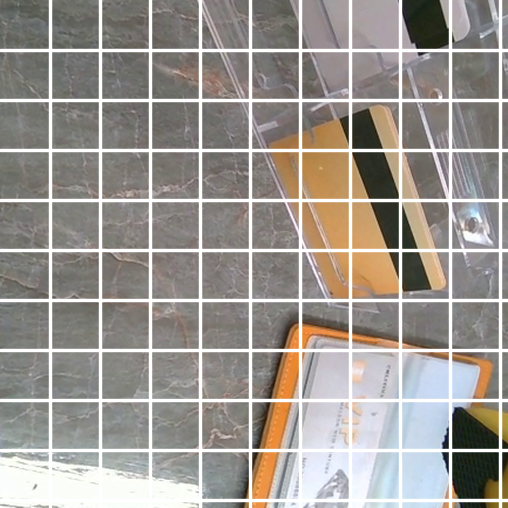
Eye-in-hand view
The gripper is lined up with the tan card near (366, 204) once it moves 6.3 cm right and 0.6 cm up.
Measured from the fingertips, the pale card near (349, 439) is 17.6 cm away.
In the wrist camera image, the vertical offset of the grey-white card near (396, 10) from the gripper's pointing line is 8.0 cm up.
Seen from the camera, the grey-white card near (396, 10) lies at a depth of 16.8 cm.
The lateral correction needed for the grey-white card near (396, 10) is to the right.
